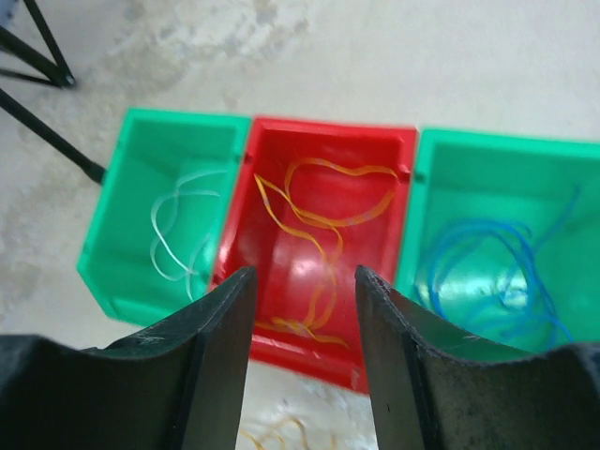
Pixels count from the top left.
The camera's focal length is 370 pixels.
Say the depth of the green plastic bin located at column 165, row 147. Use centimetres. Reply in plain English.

Roughly 33.6 cm from the viewpoint.

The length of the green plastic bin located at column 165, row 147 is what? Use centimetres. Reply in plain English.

My estimate is 18.2 cm.

